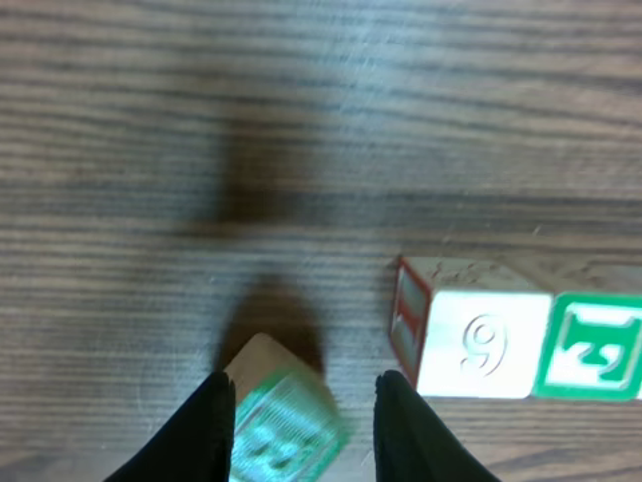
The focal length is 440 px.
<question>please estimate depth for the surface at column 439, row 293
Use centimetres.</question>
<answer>11 centimetres</answer>
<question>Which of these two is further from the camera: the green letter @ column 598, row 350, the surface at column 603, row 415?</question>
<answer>the surface at column 603, row 415</answer>
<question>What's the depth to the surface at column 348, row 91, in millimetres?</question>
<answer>119 millimetres</answer>
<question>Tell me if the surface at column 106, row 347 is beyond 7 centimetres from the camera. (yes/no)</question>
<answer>yes</answer>
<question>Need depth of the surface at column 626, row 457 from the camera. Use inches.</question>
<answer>6 inches</answer>
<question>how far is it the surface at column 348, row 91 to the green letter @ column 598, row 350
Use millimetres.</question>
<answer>93 millimetres</answer>
